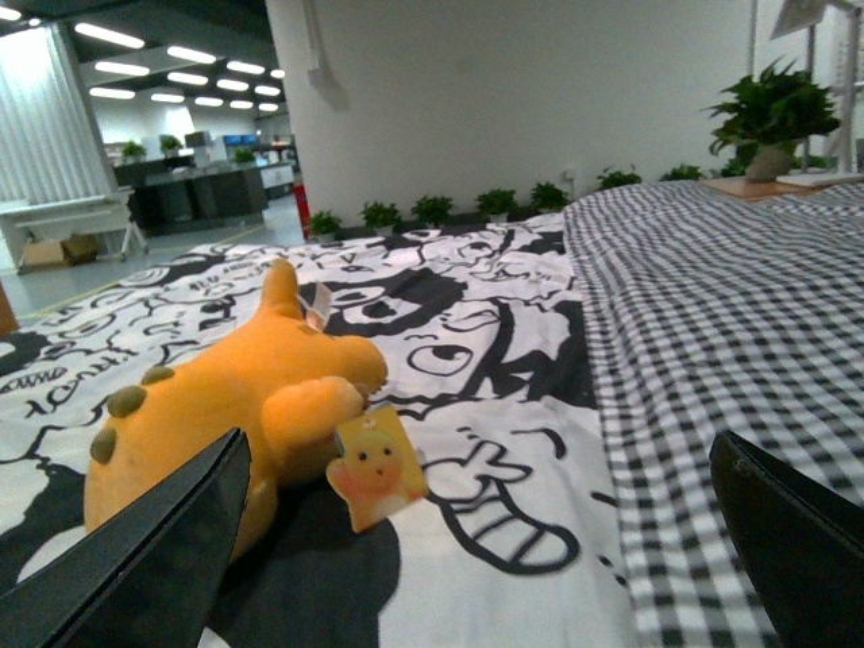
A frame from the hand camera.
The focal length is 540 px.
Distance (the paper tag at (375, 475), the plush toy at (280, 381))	8.5 centimeters
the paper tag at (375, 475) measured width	5.7 centimeters
